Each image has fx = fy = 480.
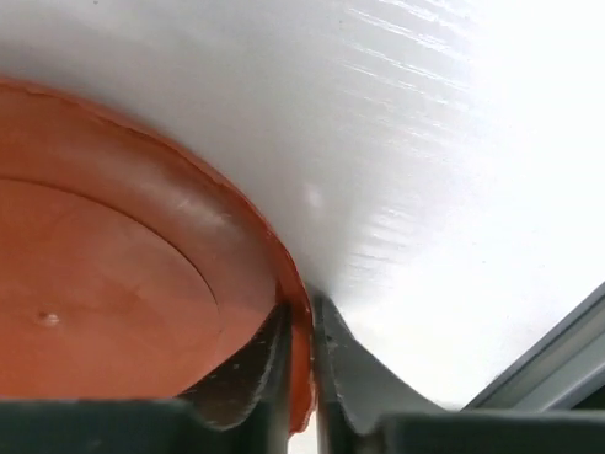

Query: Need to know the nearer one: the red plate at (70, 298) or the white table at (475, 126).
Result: the white table
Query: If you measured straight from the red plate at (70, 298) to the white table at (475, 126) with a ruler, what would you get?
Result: approximately 4.3 inches
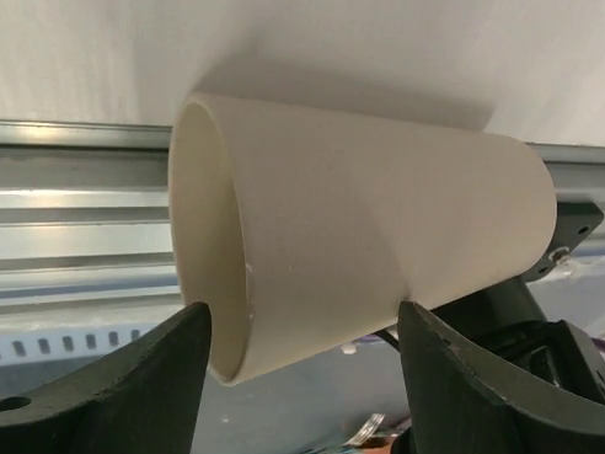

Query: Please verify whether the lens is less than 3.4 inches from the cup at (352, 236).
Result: no
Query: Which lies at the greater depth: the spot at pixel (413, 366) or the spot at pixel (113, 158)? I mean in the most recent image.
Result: the spot at pixel (113, 158)
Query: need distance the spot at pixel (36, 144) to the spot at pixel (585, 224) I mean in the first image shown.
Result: approximately 5.2 inches
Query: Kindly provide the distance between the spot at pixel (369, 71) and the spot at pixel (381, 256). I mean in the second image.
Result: approximately 2.9 inches
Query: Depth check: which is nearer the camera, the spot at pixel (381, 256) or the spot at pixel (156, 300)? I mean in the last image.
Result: the spot at pixel (381, 256)
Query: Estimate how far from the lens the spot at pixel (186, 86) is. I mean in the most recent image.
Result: approximately 6.1 inches
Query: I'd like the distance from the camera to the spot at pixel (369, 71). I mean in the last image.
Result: approximately 6.6 inches
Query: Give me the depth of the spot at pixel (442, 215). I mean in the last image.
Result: approximately 5.5 inches
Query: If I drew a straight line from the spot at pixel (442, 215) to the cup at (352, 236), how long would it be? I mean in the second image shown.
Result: approximately 1.3 inches
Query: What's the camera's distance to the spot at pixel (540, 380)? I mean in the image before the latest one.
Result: approximately 6.9 inches
